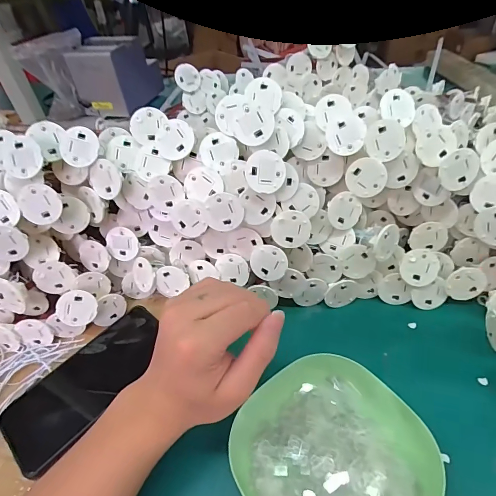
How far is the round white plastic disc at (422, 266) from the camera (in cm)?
36.3
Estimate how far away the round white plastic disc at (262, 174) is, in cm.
32.4
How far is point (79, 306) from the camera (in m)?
0.36
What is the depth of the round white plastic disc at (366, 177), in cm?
35.0
